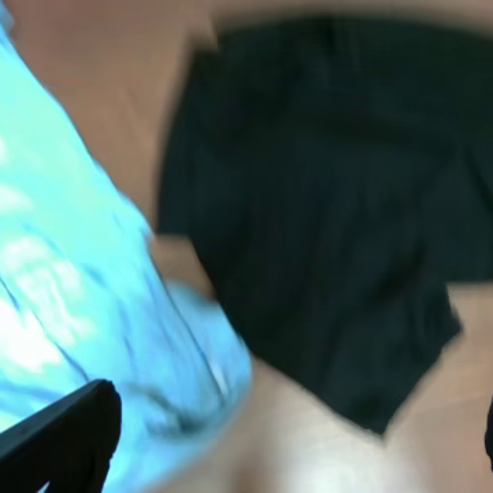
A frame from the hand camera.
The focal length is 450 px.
Would the part of the black garment near (407, 156) be in the half of this photo touching the neighbouring image if the neighbour went on the right?
yes
From the camera's own point of view, is the fabric near (23, 307) toward its left or right?
left
As a diptych made by cutting this image in two, which panel shows the part of the black garment near (407, 156), right or left?
right
